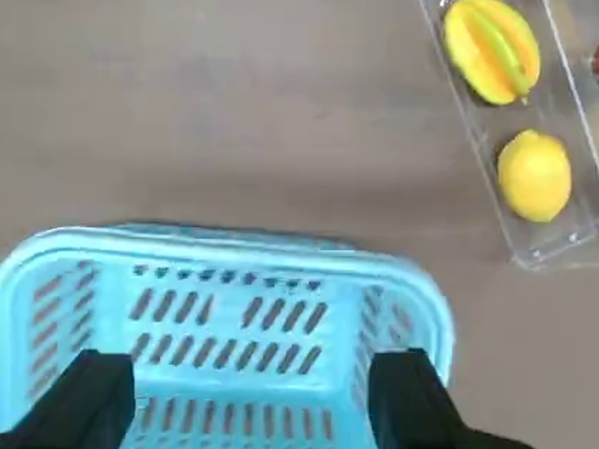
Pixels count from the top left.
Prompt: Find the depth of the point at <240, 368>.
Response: Roughly 22.9 inches.

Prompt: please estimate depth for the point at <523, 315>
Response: Roughly 23.3 inches.

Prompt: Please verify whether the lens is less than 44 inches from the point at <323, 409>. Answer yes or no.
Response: Yes.

